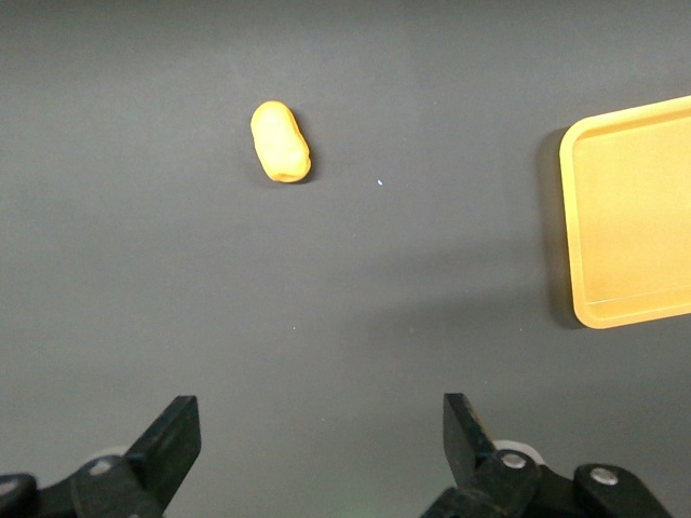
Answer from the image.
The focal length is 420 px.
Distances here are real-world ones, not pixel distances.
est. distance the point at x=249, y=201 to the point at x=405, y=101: 8.9 inches
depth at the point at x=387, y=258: 21.2 inches
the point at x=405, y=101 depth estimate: 19.6 inches
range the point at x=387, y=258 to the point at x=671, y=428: 18.4 inches
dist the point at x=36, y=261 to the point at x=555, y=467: 30.6 inches
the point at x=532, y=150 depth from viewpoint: 19.9 inches
